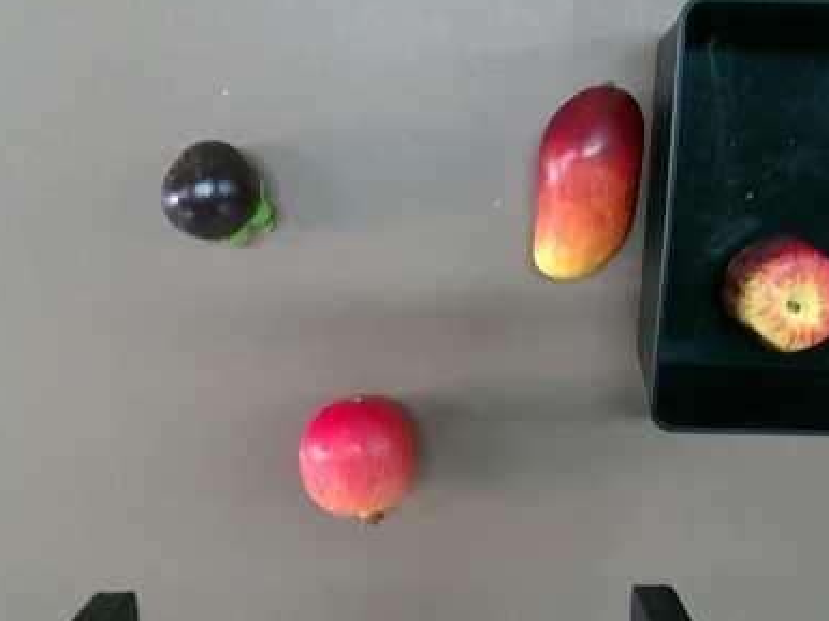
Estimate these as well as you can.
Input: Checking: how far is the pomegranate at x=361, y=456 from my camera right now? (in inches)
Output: 21
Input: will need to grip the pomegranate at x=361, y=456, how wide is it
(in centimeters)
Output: 8
